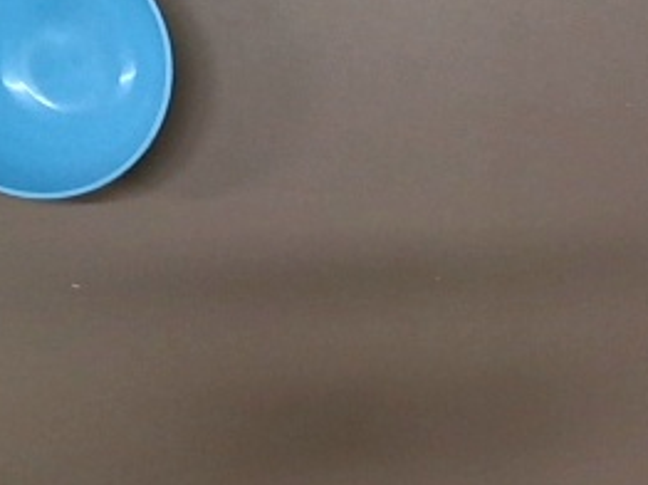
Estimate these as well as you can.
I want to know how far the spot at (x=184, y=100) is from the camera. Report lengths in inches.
21.2
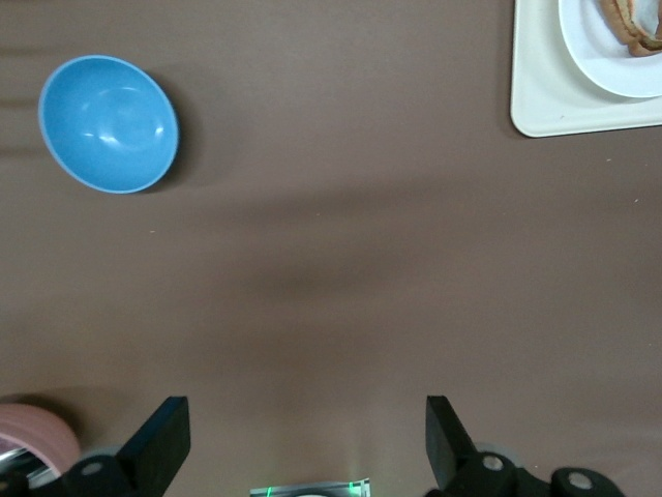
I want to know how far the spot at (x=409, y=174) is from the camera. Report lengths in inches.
19.0
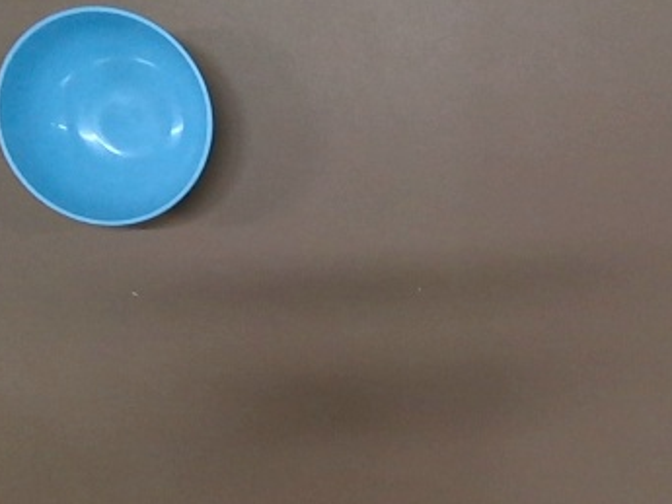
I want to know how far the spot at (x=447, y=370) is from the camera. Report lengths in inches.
22.0
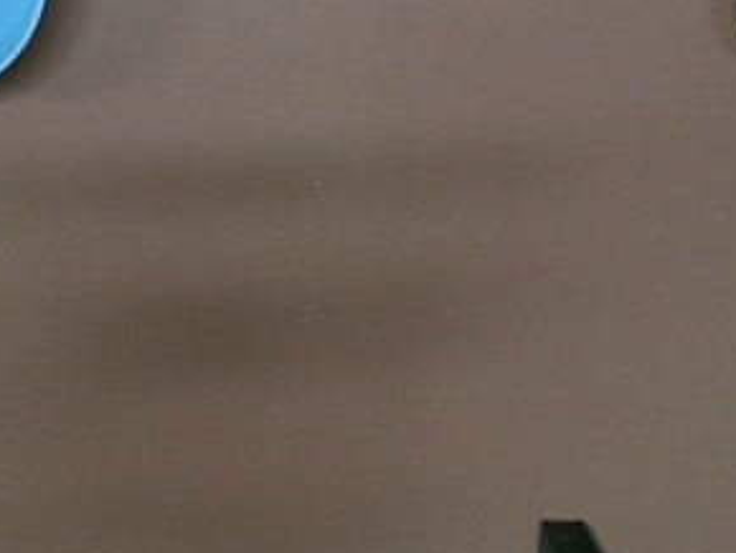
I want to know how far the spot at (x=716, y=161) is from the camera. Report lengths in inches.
22.4
